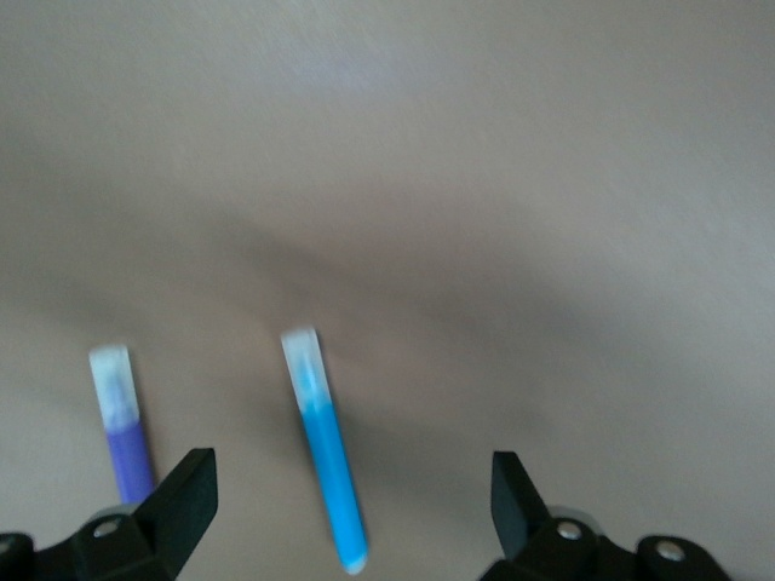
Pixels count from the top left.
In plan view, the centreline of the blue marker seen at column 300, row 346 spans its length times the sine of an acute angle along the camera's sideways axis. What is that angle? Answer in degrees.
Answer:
about 14 degrees
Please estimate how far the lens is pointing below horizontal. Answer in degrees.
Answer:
about 71 degrees
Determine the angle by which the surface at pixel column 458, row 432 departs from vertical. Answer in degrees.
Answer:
about 90 degrees
